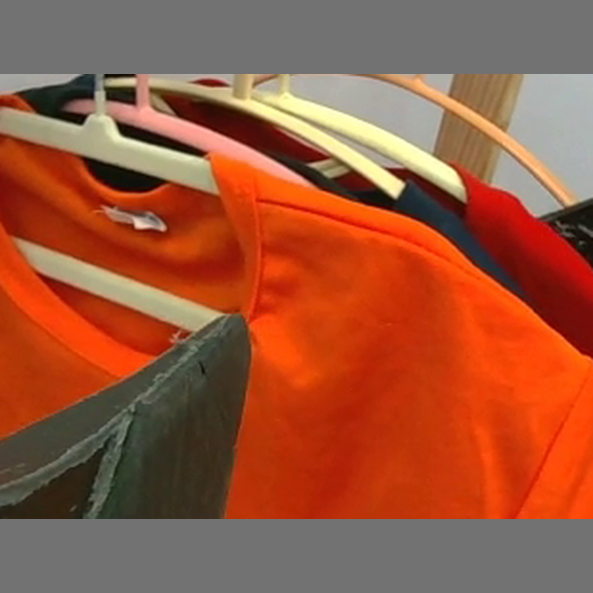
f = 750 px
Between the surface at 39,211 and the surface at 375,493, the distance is 19.4 centimeters.
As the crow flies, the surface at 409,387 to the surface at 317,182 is 9.0 centimeters.
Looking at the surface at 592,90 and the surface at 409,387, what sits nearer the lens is the surface at 409,387.
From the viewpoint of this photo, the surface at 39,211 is 34.8 centimeters away.
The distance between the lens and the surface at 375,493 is 26.2 centimeters.
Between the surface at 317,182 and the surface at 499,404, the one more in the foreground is the surface at 499,404.
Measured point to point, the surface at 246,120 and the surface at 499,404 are 19.1 centimeters apart.
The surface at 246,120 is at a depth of 35.5 centimeters.
